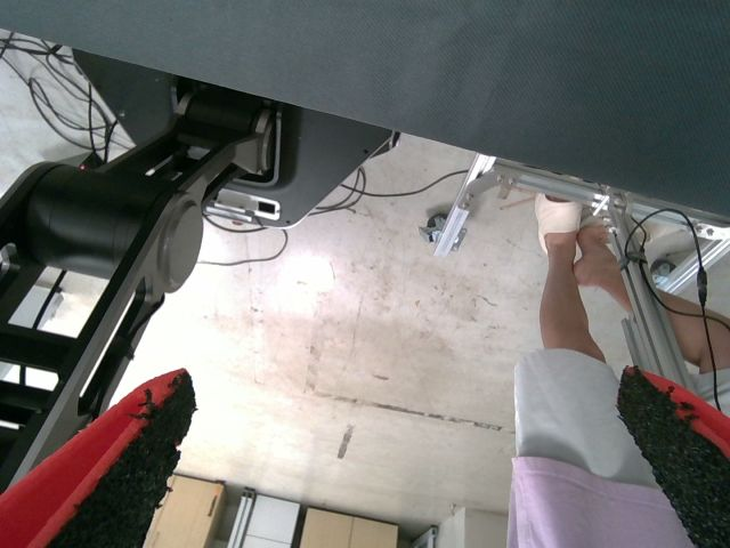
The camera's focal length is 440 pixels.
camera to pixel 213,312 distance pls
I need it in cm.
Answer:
194.0
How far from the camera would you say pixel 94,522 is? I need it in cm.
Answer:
6.2
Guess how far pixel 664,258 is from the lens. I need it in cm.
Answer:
130.1
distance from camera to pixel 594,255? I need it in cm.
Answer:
107.3
